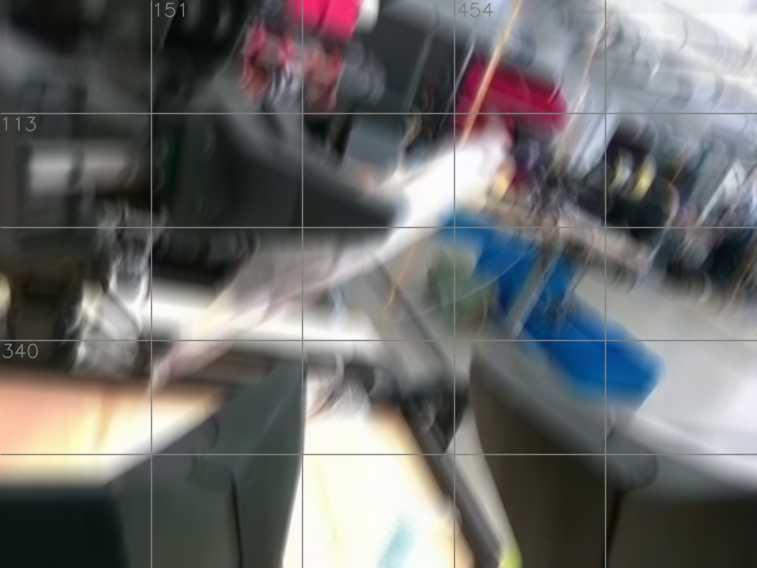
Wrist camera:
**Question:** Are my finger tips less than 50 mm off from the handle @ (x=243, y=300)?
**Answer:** no

